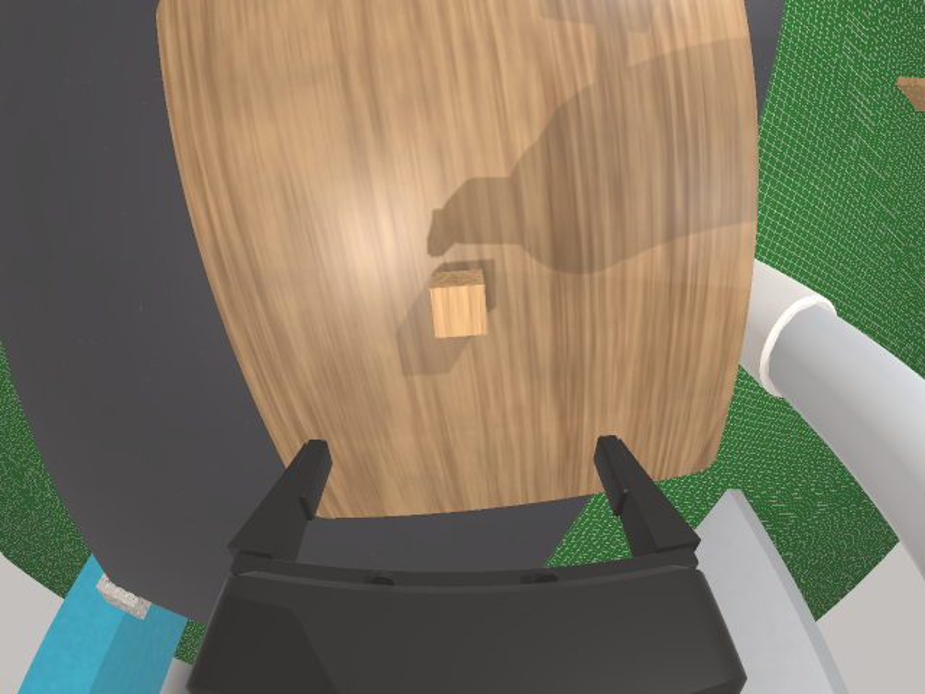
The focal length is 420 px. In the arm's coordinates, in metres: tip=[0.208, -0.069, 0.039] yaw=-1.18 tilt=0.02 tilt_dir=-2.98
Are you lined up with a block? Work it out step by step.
Block: at (458, 304)
Where the gripper would land: (461, 314)
Gap right in the image ≈ -0.002 m
Gap up in the image ≈ 0.006 m
Image right, in the arm's axes = (cos(yaw), sin(yaw)) = (cos(-1.18), sin(-1.18)) = (0.381, -0.925)
Image up, in the arm's axes = (-sin(yaw), cos(yaw)) = (0.925, 0.381)
Move = gap right × image right + gap up × image up = -0.002 × (0.381, -0.925) + 0.006 × (0.925, 0.381) = (0.005, 0.004) m
New position = tip + move = (0.208, -0.069) + (0.005, 0.004) = (0.213, -0.065) m
Distance to move = √(0.005² + 0.004²) = 0.006 m
Lined up (within 0.02 m)? 0.006 < 0.02, so yes
